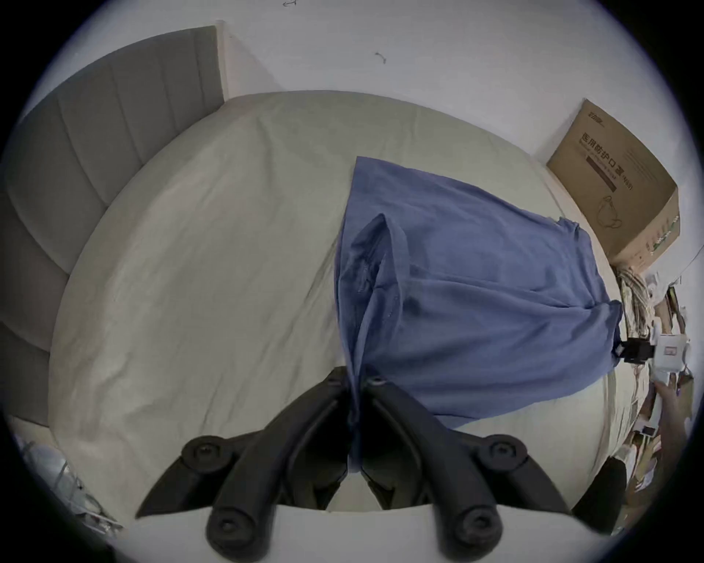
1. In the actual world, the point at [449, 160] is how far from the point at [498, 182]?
I get 12.0 cm.
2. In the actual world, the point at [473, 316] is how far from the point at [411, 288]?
I get 6.8 cm.
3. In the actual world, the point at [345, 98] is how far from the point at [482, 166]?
I get 47.0 cm.
